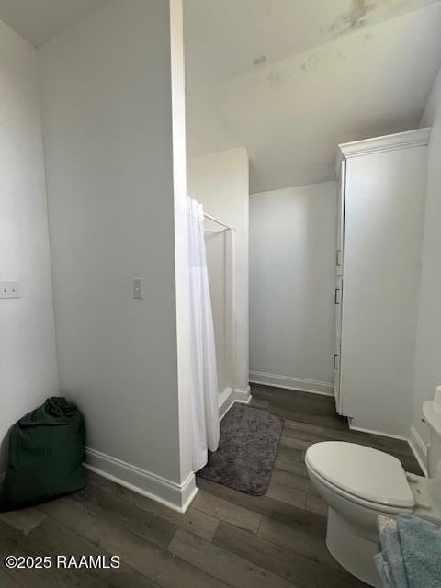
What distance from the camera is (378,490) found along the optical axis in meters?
0.89

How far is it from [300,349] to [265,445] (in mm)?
1142

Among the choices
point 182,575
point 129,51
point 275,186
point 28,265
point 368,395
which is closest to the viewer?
point 182,575

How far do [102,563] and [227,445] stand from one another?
0.90 meters

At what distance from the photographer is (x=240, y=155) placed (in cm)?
215

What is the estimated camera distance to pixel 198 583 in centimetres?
92

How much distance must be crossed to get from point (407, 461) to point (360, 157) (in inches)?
85.2

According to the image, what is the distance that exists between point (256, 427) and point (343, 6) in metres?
2.67

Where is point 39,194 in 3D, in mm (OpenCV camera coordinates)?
(-1140, -630, 1449)

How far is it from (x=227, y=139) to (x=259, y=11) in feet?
2.93

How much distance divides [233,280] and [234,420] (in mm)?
1253

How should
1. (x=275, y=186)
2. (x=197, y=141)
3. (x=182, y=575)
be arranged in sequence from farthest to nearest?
(x=275, y=186) → (x=197, y=141) → (x=182, y=575)

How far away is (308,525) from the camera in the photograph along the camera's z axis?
1146 mm

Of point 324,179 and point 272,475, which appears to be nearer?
point 272,475

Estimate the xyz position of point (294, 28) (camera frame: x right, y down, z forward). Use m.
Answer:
(0.40, -1.45, 1.25)

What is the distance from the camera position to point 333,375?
2406mm

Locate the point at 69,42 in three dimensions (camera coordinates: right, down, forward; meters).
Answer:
(-0.86, -1.43, 1.31)

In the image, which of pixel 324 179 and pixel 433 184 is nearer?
pixel 433 184

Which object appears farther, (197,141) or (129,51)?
(197,141)

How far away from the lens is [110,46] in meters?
1.20

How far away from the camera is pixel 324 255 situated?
242cm

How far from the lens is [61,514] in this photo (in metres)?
1.20

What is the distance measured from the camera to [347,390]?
6.10ft
